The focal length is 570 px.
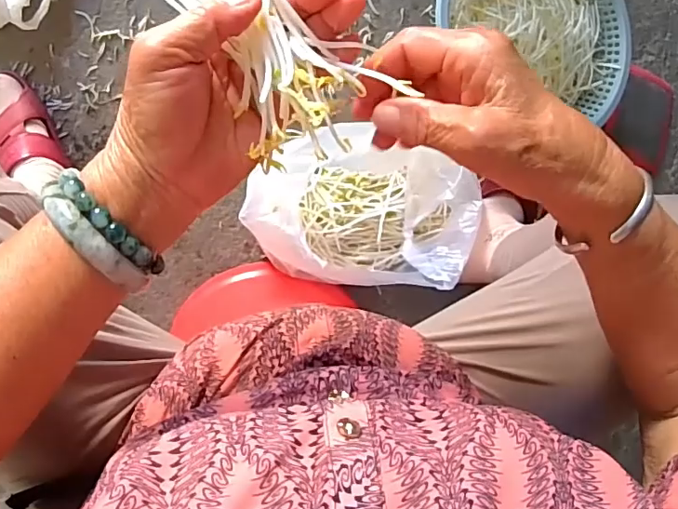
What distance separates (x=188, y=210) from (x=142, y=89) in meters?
0.064

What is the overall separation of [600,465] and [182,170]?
27.0cm

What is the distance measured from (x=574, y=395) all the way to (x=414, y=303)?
366 mm

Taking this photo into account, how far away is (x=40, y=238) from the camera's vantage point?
0.237m

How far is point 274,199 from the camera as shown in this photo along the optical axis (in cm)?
66.1

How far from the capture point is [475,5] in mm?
666

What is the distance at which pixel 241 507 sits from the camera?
0.736ft

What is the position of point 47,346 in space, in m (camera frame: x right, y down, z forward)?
(-0.133, 0.047, 0.241)

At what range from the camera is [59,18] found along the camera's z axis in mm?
611

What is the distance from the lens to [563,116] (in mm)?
254

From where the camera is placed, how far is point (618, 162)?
25.9 centimetres

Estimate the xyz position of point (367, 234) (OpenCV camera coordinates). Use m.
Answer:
(0.036, -0.025, 0.730)

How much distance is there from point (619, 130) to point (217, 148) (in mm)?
768

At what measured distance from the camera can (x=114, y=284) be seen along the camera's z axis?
253mm

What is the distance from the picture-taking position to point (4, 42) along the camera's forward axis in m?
0.604

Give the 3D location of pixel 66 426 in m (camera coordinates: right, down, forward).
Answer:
(-0.173, 0.121, 0.337)

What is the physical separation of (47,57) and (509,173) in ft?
1.985
